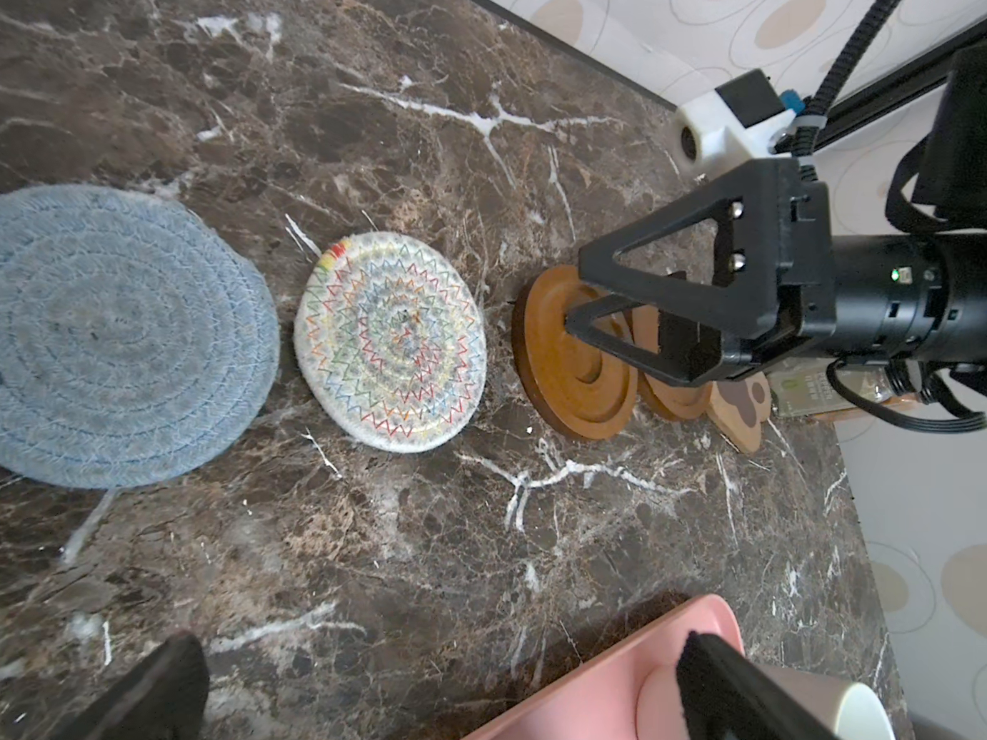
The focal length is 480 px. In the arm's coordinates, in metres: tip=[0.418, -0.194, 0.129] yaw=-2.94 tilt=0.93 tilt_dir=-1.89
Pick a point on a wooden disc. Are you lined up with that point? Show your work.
Wooden disc: at (581, 386)
Going straight down, the gripper lands at: (270, 610)
Gap right in the picture ≈ 0.180 m
Gap up in the picture ≈ 0.113 m
Picture right, in the arm's axes = (cos(yaw), sin(yaw)) = (cos(-2.94), sin(-2.94)) = (-0.980, -0.200)
Picture up, in the arm's axes = (-sin(yaw), cos(yaw)) = (0.200, -0.980)
Move = gap right × picture right + gap up × picture up = 0.180 × (-0.980, -0.200) + 0.113 × (0.200, -0.980) = (-0.154, -0.147) m
Target = tip + move = (0.418, -0.194) + (-0.154, -0.147) = (0.264, -0.341) m
Distance to move = √((-0.154)² + (-0.147)²) = 0.213 m
Lined up (within 0.02 m)? 0.213 ≥ 0.02, so no
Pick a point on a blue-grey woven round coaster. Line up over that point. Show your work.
Blue-grey woven round coaster: at (96, 324)
Going straight down, the gripper lands at: (270, 610)
Gap right in the picture ≈ -0.071 m
Gap up in the picture ≈ 0.091 m
Picture right, in the arm's axes = (cos(yaw), sin(yaw)) = (cos(-2.94), sin(-2.94)) = (-0.980, -0.200)
Picture up, in the arm's axes = (-sin(yaw), cos(yaw)) = (0.200, -0.980)
Move = gap right × picture right + gap up × picture up = -0.071 × (-0.980, -0.200) + 0.091 × (0.200, -0.980) = (0.088, -0.075) m
Target = tip + move = (0.418, -0.194) + (0.088, -0.075) = (0.506, -0.269) m
Distance to move = √(0.088² + (-0.075)²) = 0.116 m
Lined up before the move (within 0.02 m)? 0.116 ≥ 0.02, so no
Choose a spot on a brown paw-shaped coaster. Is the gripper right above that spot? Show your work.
Brown paw-shaped coaster: at (733, 404)
Going straight down, the gripper lands at: (270, 610)
Gap right in the picture ≈ 0.383 m
Gap up in the picture ≈ 0.134 m
Picture right, in the arm's axes = (cos(yaw), sin(yaw)) = (cos(-2.94), sin(-2.94)) = (-0.980, -0.200)
Picture up, in the arm's axes = (-sin(yaw), cos(yaw)) = (0.200, -0.980)
Move = gap right × picture right + gap up × picture up = 0.383 × (-0.980, -0.200) + 0.134 × (0.200, -0.980) = (-0.349, -0.208) m
Target = tip + move = (0.418, -0.194) + (-0.349, -0.208) = (0.069, -0.402) m
Distance to move = √((-0.349)² + (-0.208)²) = 0.406 m
Lined up (within 0.02 m)? 0.406 ≥ 0.02, so no
